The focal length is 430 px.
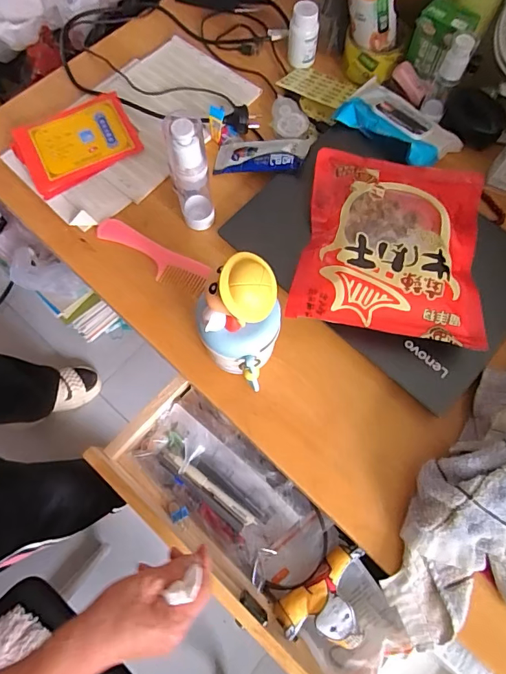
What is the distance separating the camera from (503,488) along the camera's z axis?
1.276ft

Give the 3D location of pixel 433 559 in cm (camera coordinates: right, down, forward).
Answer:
(17.7, 21.9, 41.8)

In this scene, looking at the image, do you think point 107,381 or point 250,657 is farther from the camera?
point 107,381

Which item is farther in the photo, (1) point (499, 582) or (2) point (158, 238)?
(2) point (158, 238)

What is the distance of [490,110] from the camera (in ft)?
1.943

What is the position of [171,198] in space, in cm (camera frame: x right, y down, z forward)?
(-11.0, -18.7, 57.5)

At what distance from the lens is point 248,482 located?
53.6 cm

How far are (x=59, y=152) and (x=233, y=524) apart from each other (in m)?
0.542

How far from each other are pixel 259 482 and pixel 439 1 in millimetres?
651

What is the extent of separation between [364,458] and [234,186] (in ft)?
1.269

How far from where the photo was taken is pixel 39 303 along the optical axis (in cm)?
139.5

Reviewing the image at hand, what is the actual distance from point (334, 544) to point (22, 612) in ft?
1.835

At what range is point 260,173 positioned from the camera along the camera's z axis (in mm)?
567

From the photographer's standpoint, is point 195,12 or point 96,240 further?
point 195,12

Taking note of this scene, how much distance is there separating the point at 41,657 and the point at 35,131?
23.95 inches

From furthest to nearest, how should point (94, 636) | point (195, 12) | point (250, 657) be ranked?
point (250, 657)
point (195, 12)
point (94, 636)

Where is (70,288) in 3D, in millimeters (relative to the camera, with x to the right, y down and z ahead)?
(-459, -123, 1074)

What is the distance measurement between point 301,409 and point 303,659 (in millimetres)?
273

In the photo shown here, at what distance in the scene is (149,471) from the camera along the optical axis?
1.810 feet

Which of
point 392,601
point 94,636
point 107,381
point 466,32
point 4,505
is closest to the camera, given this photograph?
point 94,636

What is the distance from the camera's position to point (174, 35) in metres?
0.670

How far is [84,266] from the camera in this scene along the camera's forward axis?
54.0cm

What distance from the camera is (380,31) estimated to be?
570mm
